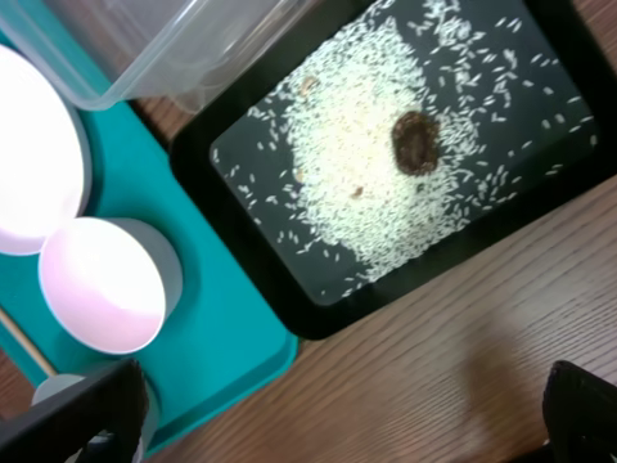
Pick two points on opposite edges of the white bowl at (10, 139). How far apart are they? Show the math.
Actual span ~ 17.9 cm
Opposite edges: (13, 52), (13, 254)
Span in pixels = 254 - 52 = 202 px
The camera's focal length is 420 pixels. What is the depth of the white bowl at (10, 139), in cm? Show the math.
Distance from the camera = focal length * actual span / span in pixels = 420 * 17.9 / 202 = 37.2 cm
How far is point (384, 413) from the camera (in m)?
0.375
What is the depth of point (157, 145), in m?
0.344
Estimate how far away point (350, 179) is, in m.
0.315
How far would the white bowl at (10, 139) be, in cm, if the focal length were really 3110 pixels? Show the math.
Distance from the camera = focal length * actual span / span in pixels = 3110 * 17.9 / 202 = 275.6 cm
